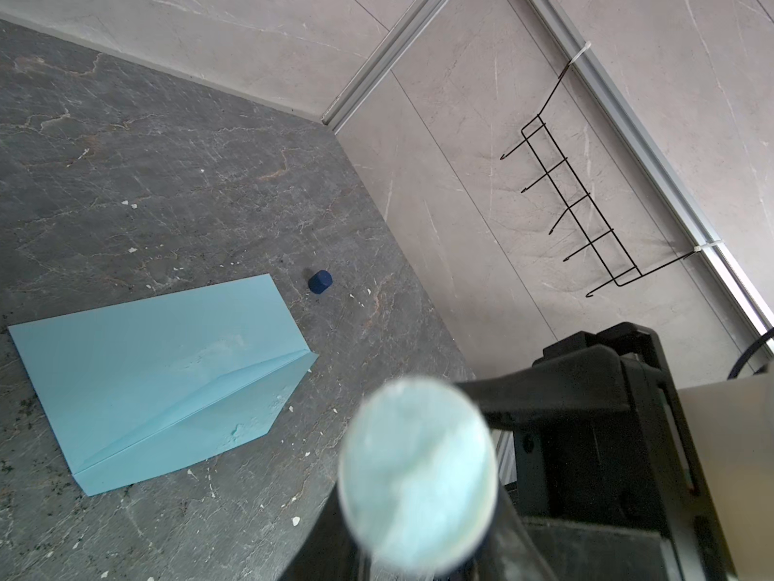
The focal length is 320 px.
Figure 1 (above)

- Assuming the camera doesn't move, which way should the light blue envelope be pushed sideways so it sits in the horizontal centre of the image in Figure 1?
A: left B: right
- B
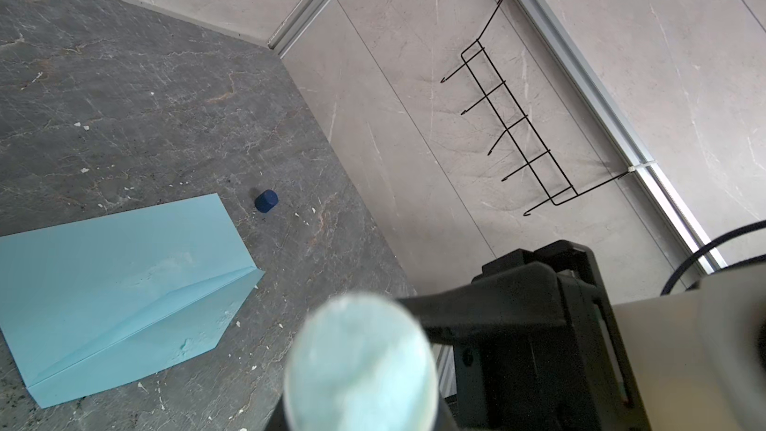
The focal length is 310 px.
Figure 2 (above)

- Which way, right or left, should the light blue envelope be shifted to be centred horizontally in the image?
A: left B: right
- B
